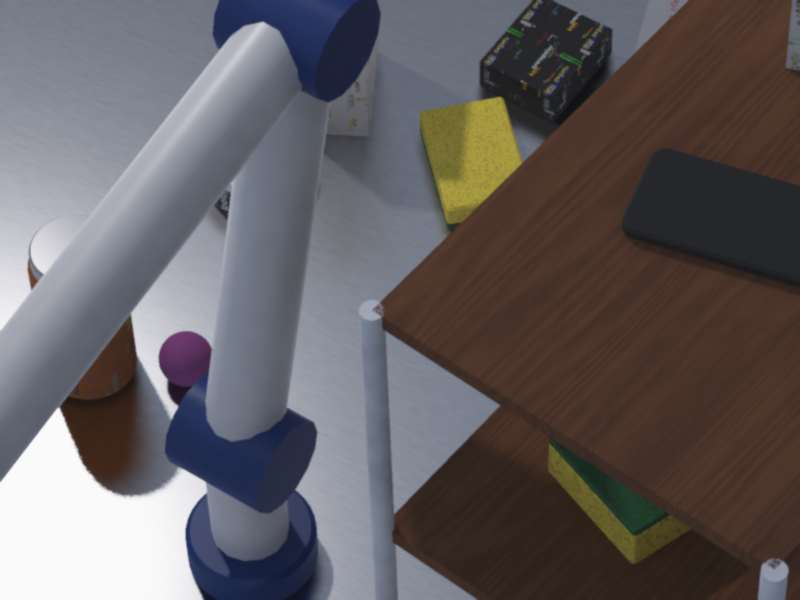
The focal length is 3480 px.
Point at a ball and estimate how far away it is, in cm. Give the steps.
Location: (185, 358)
Opposite edges: (181, 385), (187, 331)
Size in pixels = sqrt((187 - 181)^2 + (385 - 331)^2) = 54 px
Actual size ≈ 4.2 cm
Distance from the camera = focal length * actual size / size in pixels = 3480 * 4.2 / 54 = 270.7 cm
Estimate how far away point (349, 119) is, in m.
2.826
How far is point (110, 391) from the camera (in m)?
2.680
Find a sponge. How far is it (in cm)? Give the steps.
Location: (468, 153)
Opposite edges: (431, 171), (517, 147)
Size in pixels = sqrt((517 - 431)^2 + (171 - 147)^2) = 89 px
Actual size ≈ 7.3 cm
Distance from the camera = focal length * actual size / size in pixels = 3480 * 7.3 / 89 = 285.4 cm
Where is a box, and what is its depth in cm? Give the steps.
Location: (545, 57)
Opposite edges: (510, 99), (581, 14)
Size in pixels = sqrt((581 - 510)^2 + (99 - 14)^2) = 111 px
Actual size ≈ 9.5 cm
Distance from the camera = focal length * actual size / size in pixels = 3480 * 9.5 / 111 = 297.8 cm
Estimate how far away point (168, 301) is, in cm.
274.4
